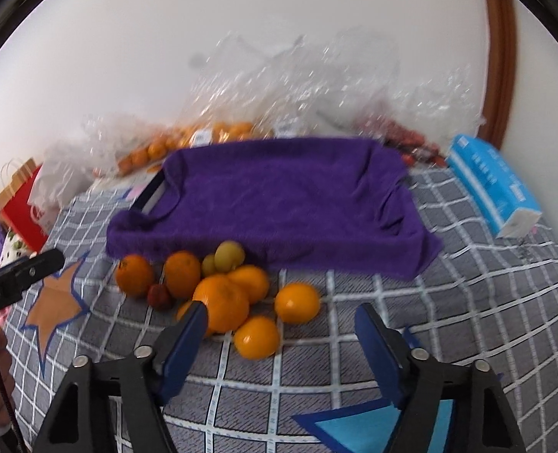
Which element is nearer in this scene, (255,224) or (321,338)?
(321,338)

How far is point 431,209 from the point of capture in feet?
0.81

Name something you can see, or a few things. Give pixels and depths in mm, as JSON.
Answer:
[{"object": "purple towel", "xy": [276, 197], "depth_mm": 285}, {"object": "grey checked cloth", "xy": [449, 308], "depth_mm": 152}, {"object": "small red fruit", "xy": [158, 296], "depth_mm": 187}]

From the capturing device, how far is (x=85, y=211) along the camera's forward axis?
13.37 inches

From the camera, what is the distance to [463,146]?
0.809ft

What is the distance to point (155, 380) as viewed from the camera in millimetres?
58

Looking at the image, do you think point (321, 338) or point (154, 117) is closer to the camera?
point (321, 338)

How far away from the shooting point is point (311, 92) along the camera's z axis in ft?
1.04

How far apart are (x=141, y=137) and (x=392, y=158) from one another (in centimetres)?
43.8

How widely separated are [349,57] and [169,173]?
1.269 ft

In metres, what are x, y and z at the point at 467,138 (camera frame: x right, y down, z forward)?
(0.270, -0.134, 0.244)

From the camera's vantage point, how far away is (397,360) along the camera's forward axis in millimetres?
64

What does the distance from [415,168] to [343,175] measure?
121 millimetres

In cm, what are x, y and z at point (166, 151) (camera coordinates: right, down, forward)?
(-23.7, -16.3, 44.5)

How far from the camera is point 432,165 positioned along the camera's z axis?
30.3cm

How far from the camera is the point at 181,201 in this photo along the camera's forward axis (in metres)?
0.30

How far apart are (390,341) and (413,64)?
0.52 metres

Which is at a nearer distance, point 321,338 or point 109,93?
point 321,338
